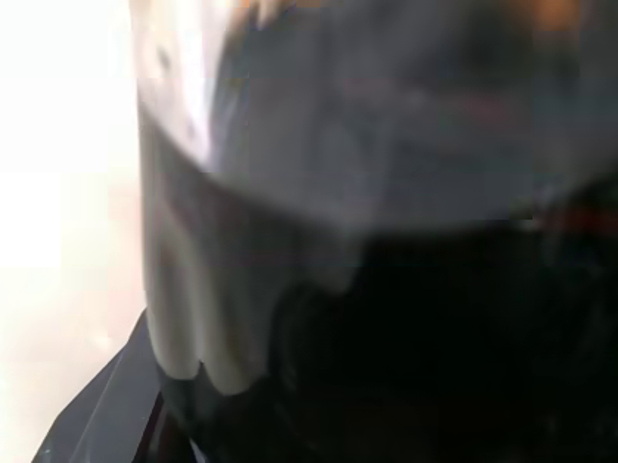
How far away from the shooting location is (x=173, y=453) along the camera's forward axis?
66 mm

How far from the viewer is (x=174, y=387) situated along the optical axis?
0.067 meters

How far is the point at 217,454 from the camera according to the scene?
0.205 feet

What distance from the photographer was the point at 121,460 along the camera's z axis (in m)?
0.061
